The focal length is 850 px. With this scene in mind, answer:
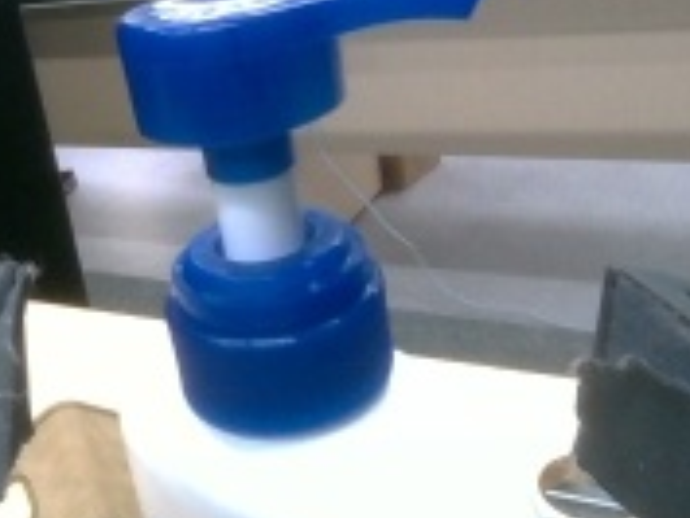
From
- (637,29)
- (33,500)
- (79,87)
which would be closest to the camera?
(33,500)

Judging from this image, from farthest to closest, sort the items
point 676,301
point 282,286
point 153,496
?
point 153,496
point 282,286
point 676,301

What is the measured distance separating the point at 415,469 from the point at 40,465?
11.54 inches

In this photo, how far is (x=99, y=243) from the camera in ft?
7.033

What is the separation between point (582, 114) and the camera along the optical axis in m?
1.491

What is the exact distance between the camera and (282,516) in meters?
0.126

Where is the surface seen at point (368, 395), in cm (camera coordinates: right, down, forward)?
(0.3, 2.1, 13.4)

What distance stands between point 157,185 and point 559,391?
83.30 inches

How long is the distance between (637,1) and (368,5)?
1.381 metres

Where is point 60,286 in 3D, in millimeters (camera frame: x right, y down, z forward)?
(-543, 52, 1560)

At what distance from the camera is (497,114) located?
60.98 inches

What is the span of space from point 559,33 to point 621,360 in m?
1.425

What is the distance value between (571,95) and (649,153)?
0.159 metres

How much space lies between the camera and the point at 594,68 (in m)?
1.445

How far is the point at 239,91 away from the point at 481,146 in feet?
4.966

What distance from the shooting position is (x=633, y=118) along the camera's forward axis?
1462 millimetres

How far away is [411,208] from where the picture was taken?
2181mm

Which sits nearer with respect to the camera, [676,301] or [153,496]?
[676,301]

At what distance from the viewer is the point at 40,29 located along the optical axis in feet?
6.059

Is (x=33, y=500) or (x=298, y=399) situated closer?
(x=298, y=399)

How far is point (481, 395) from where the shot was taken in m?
0.486

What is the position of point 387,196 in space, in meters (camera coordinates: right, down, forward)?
(0.104, -0.163, 2.260)
